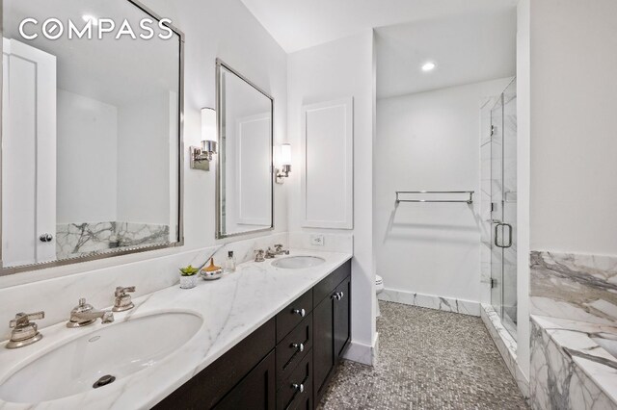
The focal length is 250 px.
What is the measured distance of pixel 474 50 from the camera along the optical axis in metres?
2.13

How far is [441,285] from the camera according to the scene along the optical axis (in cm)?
280

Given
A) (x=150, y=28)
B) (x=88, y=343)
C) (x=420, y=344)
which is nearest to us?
(x=88, y=343)

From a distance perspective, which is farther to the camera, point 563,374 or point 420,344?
point 420,344

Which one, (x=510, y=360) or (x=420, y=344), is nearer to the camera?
(x=510, y=360)

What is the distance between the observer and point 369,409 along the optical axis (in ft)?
4.81

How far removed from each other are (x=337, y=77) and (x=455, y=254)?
2.22m

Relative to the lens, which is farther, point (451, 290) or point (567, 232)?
point (451, 290)

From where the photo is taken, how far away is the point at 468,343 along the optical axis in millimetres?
2143

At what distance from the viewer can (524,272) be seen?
5.08 ft

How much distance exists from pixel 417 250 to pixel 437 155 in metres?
1.12

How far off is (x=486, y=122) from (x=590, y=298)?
73.9 inches

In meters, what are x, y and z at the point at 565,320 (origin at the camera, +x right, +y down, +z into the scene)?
(1.43, 0.64, 1.38)

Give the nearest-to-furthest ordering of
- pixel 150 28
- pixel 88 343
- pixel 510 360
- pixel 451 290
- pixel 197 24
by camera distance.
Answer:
pixel 88 343, pixel 150 28, pixel 197 24, pixel 510 360, pixel 451 290

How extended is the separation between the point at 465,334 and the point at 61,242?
2895mm

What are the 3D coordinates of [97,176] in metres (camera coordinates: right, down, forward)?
(-0.81, -0.11, 0.96)

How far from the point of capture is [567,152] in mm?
1389

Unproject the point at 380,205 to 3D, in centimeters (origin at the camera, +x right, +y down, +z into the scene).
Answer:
(90, 1, 311)

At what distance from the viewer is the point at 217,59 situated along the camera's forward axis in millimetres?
1483

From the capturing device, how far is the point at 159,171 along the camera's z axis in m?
1.16

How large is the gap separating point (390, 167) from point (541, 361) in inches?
85.0

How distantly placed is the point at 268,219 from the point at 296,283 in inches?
32.1

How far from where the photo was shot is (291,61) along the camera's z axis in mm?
2225
